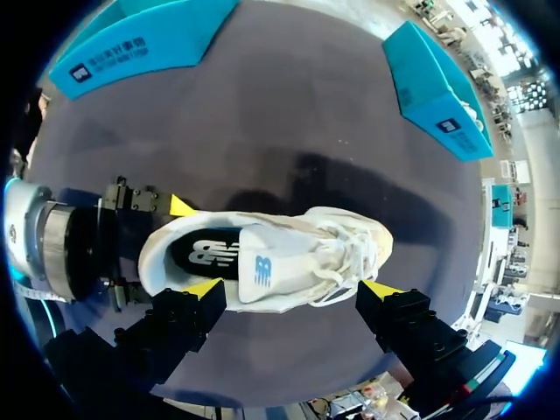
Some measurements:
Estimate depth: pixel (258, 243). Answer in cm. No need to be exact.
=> It's 13cm away.
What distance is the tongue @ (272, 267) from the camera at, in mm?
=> 132mm.
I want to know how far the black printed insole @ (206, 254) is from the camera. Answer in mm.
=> Estimated at 171mm.
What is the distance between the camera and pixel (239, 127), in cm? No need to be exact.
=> Around 22cm.
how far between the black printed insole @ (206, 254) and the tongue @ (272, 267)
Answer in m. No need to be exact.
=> About 0.08m, straight-line.
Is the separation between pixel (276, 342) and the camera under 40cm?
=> Yes.
